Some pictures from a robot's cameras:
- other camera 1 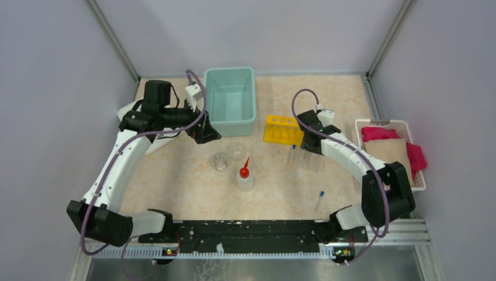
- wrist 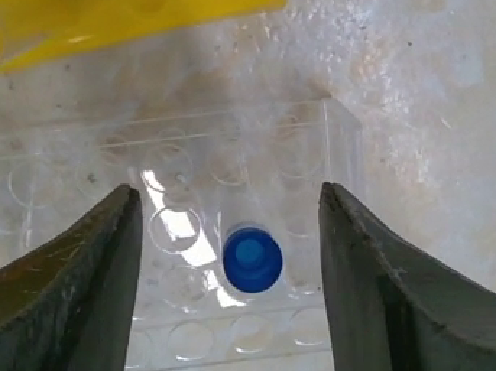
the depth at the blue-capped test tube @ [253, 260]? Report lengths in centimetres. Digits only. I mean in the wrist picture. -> 12.9
